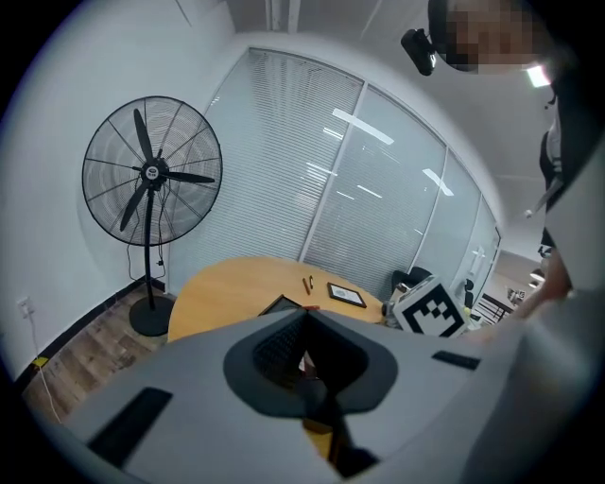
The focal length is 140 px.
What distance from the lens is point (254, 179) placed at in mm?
914

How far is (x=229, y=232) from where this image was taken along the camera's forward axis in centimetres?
97.4

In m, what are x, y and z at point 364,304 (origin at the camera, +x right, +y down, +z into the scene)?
(0.313, 0.333, 0.674)

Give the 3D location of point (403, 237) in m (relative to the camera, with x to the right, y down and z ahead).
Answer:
(0.889, -0.029, 1.134)

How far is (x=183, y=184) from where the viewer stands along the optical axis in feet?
2.098

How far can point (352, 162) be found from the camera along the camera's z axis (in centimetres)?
95.1

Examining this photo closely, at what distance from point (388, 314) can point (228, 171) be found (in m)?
1.130

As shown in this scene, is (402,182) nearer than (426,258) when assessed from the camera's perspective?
Yes

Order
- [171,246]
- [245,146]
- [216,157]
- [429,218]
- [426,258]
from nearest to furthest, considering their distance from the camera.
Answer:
1. [216,157]
2. [245,146]
3. [171,246]
4. [429,218]
5. [426,258]

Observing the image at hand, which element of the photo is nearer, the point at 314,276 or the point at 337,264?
the point at 314,276

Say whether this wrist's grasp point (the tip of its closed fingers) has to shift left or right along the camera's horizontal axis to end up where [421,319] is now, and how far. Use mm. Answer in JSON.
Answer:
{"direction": "right", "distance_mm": 106}

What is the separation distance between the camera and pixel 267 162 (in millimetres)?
897

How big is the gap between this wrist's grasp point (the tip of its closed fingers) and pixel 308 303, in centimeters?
48.8

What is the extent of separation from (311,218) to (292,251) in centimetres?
28.2

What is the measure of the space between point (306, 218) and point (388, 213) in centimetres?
67.7

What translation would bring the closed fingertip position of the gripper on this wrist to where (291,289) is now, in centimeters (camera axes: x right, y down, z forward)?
(-6.4, 16.5, 50.7)

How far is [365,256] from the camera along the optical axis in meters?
1.132

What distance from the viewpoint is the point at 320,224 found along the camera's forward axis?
3.390ft

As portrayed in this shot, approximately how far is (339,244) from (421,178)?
0.997 meters

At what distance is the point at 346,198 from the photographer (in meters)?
1.007

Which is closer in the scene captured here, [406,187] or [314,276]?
[314,276]

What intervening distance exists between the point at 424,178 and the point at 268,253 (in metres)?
1.544

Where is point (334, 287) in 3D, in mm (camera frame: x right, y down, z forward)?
(167, 263, 767)

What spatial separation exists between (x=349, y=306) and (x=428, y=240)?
1.218m

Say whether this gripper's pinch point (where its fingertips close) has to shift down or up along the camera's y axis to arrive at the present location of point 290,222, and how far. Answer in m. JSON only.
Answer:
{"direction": "up", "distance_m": 0.185}

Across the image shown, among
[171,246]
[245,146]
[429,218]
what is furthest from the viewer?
[429,218]

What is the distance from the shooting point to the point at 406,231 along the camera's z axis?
3.686ft
